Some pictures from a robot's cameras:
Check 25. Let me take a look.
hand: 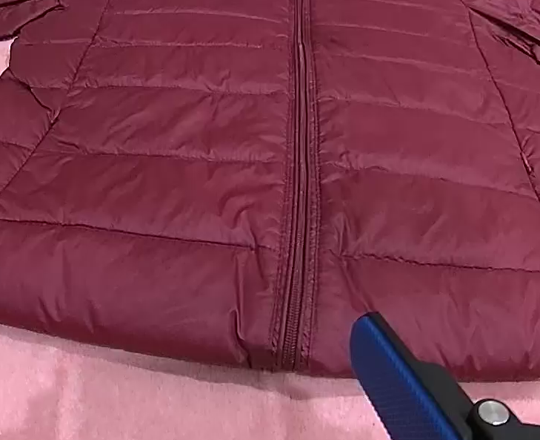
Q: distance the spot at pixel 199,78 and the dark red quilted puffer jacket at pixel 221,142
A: around 7 cm
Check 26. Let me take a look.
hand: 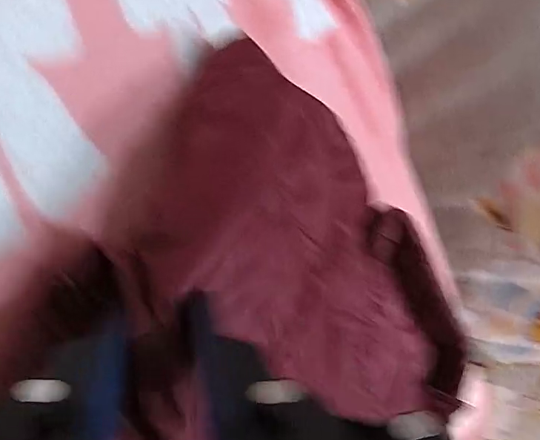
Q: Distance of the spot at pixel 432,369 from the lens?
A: around 36 cm
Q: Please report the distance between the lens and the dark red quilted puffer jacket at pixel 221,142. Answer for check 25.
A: around 27 cm
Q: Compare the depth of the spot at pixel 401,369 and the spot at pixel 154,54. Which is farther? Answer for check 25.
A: the spot at pixel 154,54
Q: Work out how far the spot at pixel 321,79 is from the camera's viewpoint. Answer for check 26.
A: around 33 cm
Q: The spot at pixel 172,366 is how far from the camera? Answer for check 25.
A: around 21 cm
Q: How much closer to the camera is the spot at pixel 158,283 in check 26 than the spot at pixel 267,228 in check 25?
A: 9 cm
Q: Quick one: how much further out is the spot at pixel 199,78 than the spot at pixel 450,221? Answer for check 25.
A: around 6 cm
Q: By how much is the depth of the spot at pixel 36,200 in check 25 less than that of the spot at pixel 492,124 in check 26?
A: 17 cm
